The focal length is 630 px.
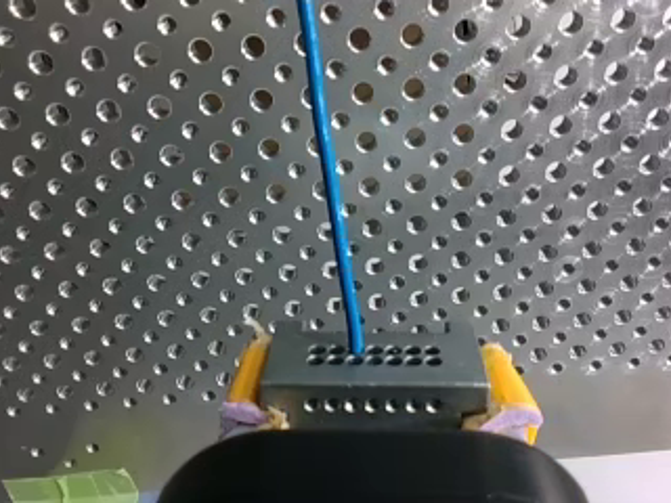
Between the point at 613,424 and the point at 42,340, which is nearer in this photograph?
the point at 42,340

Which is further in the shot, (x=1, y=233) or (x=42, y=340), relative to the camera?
(x=42, y=340)

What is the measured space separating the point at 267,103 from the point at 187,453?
0.197 metres

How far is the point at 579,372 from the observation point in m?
0.315

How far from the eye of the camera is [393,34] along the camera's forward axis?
9.32 inches

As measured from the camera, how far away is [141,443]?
0.339 m

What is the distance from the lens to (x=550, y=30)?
0.773 ft

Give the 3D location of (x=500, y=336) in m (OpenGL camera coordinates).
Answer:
(0.081, -0.042, -0.304)

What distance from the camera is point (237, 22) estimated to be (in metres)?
0.236

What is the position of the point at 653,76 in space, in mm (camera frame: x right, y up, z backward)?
(124, 68, -244)

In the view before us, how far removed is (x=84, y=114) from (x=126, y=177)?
1.12 inches

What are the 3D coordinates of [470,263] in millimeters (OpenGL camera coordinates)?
(62, -5, -284)

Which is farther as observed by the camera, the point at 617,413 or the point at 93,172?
the point at 617,413

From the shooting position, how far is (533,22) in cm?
23.4

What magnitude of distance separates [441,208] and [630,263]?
0.306 feet

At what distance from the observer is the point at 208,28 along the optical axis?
0.237m

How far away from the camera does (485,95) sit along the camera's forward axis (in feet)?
0.811

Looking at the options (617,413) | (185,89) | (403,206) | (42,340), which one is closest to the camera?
(185,89)

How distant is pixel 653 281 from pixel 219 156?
205mm

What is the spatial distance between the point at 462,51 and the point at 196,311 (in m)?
0.164

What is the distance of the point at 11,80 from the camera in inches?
9.71

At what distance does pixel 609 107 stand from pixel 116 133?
196 mm

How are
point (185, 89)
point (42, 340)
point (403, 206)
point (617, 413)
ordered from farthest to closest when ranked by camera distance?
point (617, 413) → point (42, 340) → point (403, 206) → point (185, 89)
